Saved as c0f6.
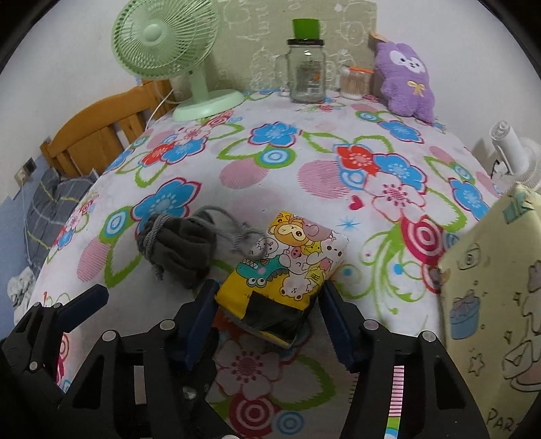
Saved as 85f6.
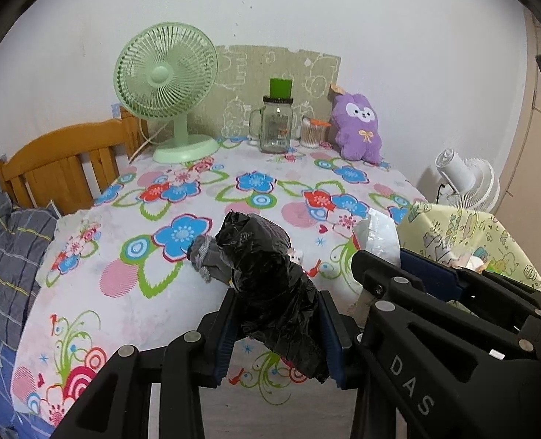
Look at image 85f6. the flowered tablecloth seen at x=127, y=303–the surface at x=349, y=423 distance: 24.4 cm
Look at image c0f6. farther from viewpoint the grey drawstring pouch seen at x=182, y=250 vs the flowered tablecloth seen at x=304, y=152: the flowered tablecloth
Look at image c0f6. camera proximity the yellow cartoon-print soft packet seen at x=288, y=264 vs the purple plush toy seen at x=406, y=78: the yellow cartoon-print soft packet
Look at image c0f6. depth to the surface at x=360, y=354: 6.2 cm
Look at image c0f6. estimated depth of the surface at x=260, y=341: 11.4 cm
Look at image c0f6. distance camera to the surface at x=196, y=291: 13.9 cm
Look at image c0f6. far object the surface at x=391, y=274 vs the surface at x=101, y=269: the surface at x=101, y=269
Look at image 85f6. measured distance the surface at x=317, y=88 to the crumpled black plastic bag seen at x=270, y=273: 63.9 cm
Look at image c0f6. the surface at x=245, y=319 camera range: 9.6 cm
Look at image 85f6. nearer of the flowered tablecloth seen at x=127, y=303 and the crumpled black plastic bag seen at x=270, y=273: the crumpled black plastic bag
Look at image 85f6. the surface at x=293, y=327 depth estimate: 9.6 cm
